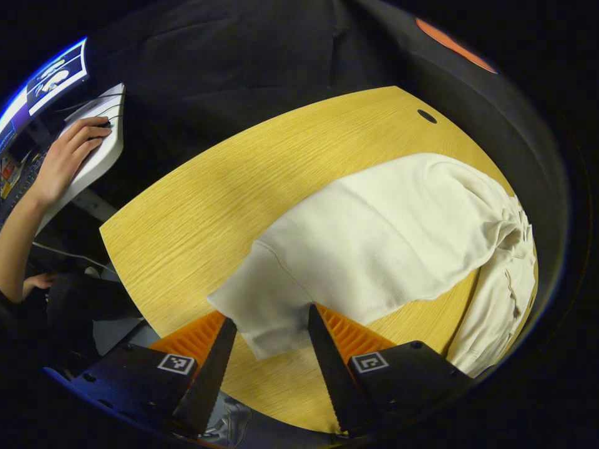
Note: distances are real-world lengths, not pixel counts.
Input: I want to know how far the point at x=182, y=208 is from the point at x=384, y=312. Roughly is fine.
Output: 8 inches
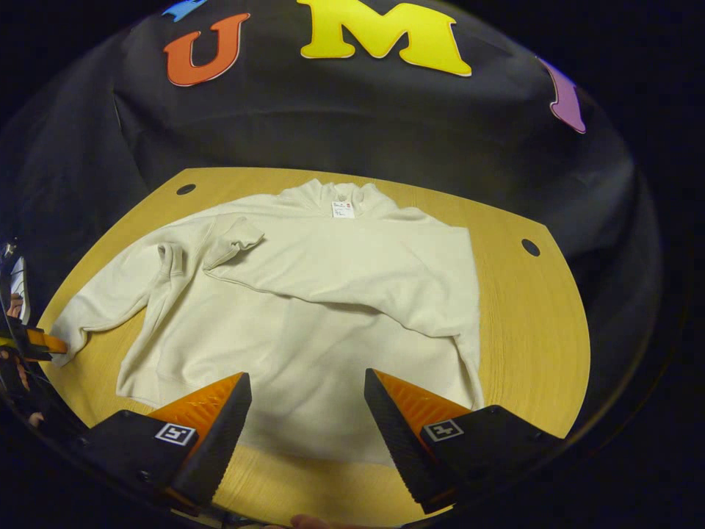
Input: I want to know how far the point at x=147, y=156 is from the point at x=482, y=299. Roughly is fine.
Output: 43 inches
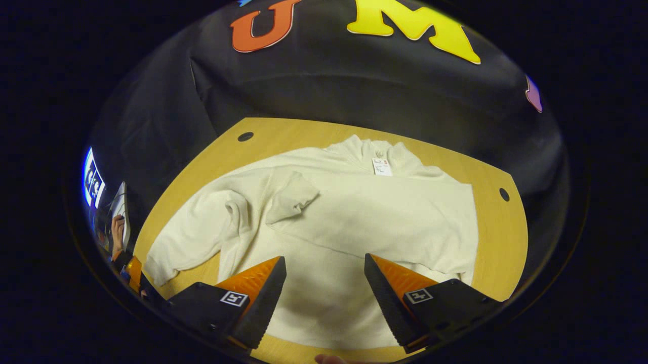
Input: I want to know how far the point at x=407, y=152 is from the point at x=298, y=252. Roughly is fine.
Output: 14 inches
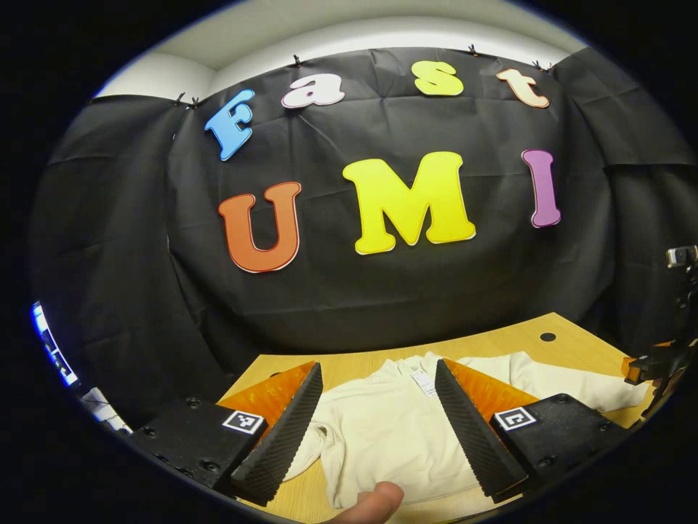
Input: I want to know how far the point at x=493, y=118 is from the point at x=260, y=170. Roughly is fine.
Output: 30 inches
